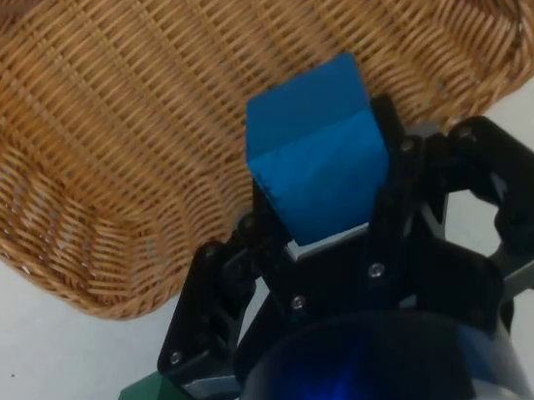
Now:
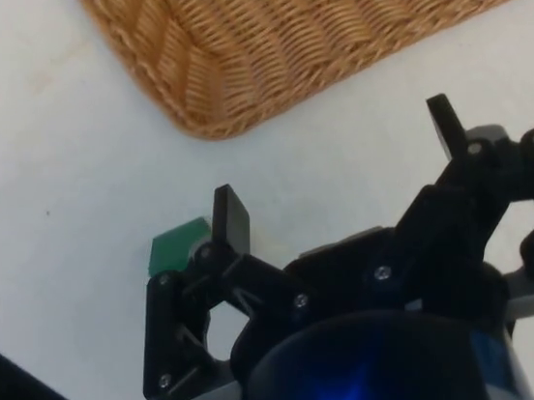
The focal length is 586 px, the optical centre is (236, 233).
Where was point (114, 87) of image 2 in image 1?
hidden
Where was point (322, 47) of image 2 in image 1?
[220, 216]
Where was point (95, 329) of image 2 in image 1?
out of view
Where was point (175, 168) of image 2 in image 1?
[124, 324]
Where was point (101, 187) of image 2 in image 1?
[56, 348]
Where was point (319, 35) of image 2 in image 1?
[218, 200]
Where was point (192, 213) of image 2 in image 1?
[154, 363]
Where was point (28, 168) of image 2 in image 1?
out of view
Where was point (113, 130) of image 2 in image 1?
[52, 296]
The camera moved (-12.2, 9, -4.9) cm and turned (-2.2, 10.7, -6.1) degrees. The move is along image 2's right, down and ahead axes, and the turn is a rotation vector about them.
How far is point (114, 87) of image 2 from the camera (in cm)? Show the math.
In image 1: hidden, so can't triangulate
Depth ≈ 43.0 cm
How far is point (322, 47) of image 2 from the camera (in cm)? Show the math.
In image 1: (220, 216)
Lens distortion: small
With the camera's turn undone = (220, 216) rotated by (2.2, -10.7, 6.1) degrees = (112, 185)
Parallax in x = 112 − 322 = -210 px
Pixels from centre = 112 − 236 = -124 px
Depth = (focal length × move right − pixels from centre × move ahead) / parallax = (586 × (-12.2) − (-124) × (-4.9)) / (-210) = (-7149.2 − 607.6) / (-210) = -7756.8 / (-210) = 36.9 cm
